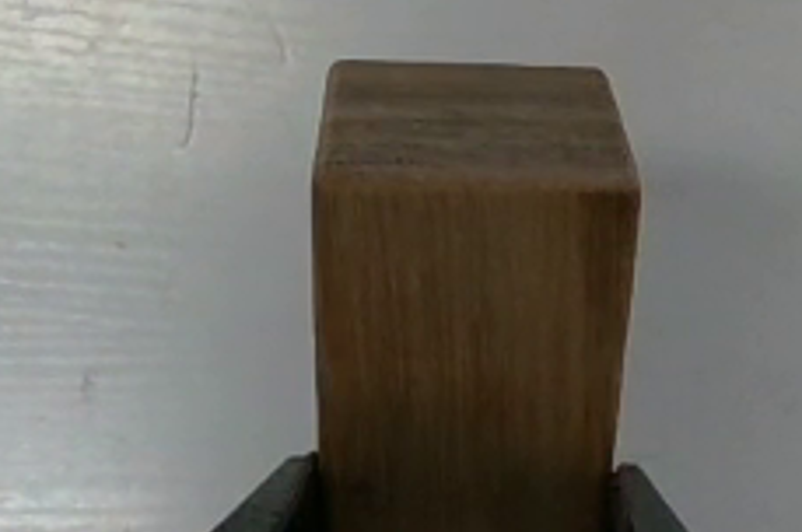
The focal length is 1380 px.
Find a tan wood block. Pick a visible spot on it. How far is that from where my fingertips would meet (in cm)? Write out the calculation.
Where the fingertips would meet: at (462, 483), depth ~ 14.9 cm
Tan wood block: at (471, 187), depth ~ 12.4 cm
Ahead = object depth - fingertip depth = 12.4 - 14.9 = -2.5 cm
Right of the fingertips ~ 0.2 cm
Down from the fingertips ~ -3.0 cm
Total distance = sqrt(ahead**2 + right**2 + down**2) = sqrt((-2.5)**2 + 0.2**2 + (-3.0)**2) = 3.9 cm
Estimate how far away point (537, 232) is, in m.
0.126
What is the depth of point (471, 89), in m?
0.141
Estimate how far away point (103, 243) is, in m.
0.306
